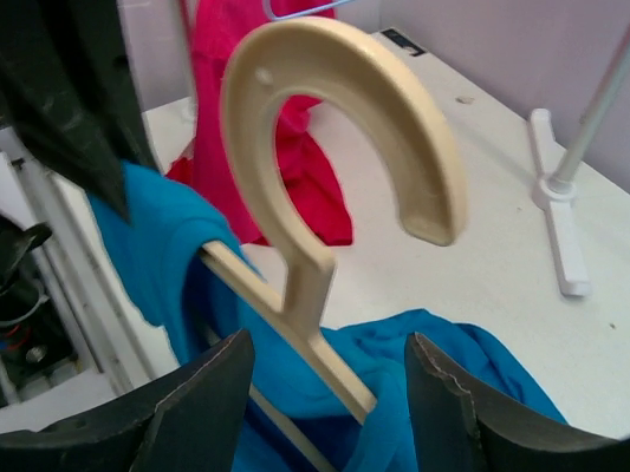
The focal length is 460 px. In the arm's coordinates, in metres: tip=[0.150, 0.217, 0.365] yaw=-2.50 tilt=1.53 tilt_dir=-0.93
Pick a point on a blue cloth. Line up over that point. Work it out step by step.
Blue cloth: pixel (170, 274)
Where the gripper would land: (327, 387)
Error right in the image ≈ -0.074 m
Error up in the image ≈ 0.055 m
Image right, in the arm's axes = (cos(yaw), sin(yaw)) = (cos(-2.50), sin(-2.50)) = (-0.801, -0.598)
Image up, in the arm's axes = (-sin(yaw), cos(yaw)) = (0.598, -0.801)
Move = error right × image right + error up × image up = -0.074 × (-0.801, -0.598) + 0.055 × (0.598, -0.801) = (0.092, 0.000) m
Target = tip + move = (0.150, 0.217) + (0.092, 0.000) = (0.242, 0.217) m
Distance to move = √(0.092² + 0.000²) = 0.092 m
Already lined up (within 0.02 m)? 0.092 ≥ 0.02, so no
